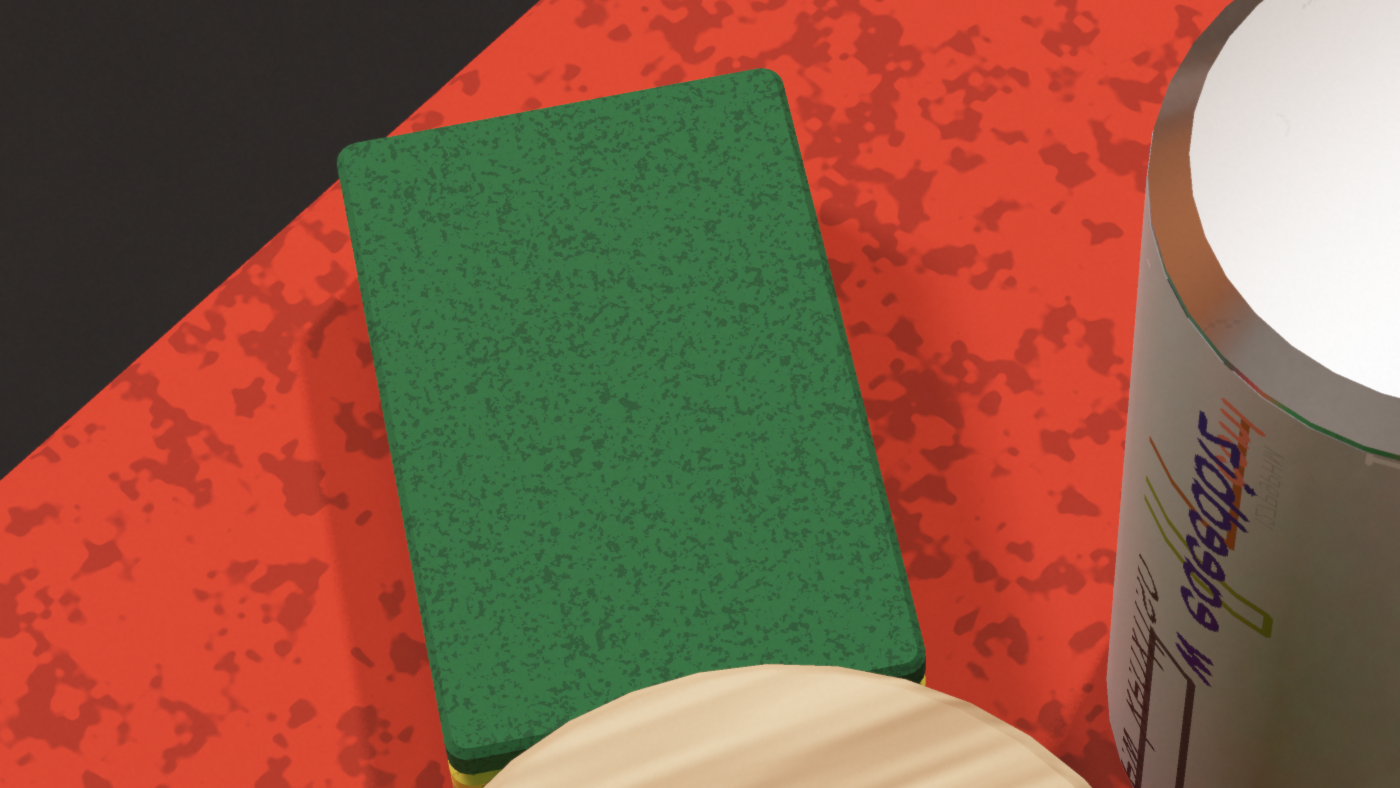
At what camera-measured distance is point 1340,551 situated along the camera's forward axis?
0.458 m

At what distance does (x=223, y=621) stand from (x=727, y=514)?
0.071m

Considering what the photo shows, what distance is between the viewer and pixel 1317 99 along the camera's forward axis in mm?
455

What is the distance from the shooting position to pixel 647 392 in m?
0.549

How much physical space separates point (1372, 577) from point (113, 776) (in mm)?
175

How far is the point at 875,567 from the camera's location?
0.536m

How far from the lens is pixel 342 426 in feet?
1.911

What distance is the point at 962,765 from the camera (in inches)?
17.43

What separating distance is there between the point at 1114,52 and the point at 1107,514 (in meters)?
0.072

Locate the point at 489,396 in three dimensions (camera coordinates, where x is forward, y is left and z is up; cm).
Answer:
(55.0, 2.6, 0.0)

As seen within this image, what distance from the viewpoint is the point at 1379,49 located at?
458 mm

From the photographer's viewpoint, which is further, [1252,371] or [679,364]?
[679,364]

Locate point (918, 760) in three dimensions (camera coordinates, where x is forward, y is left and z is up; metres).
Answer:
(0.443, -0.022, -0.036)

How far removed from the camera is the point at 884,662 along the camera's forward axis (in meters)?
0.529

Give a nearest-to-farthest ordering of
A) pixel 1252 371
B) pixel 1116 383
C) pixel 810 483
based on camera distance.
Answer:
pixel 1252 371, pixel 810 483, pixel 1116 383

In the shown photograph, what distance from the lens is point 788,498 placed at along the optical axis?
21.29 inches

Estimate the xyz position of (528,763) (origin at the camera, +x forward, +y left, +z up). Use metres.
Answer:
(0.445, 0.017, -0.037)

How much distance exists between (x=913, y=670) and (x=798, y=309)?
2.03 inches

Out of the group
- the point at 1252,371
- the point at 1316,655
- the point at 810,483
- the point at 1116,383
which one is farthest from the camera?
the point at 1116,383

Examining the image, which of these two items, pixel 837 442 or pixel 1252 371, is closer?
pixel 1252 371

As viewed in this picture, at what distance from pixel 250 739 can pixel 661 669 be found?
0.199ft

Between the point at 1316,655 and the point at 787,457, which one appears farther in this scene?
the point at 787,457

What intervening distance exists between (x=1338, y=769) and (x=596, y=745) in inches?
3.84
